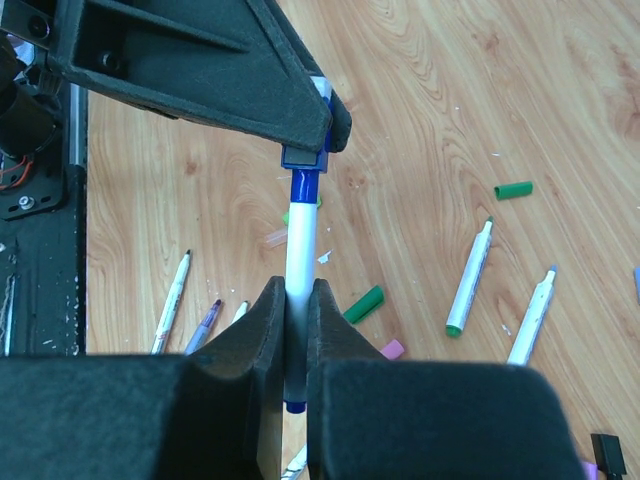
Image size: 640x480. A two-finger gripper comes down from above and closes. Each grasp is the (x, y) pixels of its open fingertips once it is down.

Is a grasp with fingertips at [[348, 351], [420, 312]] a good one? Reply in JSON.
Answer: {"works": false, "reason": "misses"}

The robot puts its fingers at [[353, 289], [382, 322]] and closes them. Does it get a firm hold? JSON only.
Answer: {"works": true}

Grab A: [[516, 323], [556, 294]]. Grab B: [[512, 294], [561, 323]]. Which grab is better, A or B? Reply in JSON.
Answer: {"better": "B", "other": "slips"}

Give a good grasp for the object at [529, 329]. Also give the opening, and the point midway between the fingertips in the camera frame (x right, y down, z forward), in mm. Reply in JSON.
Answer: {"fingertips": [[517, 360], [555, 262]], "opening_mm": 90, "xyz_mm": [176, 58, 310]}

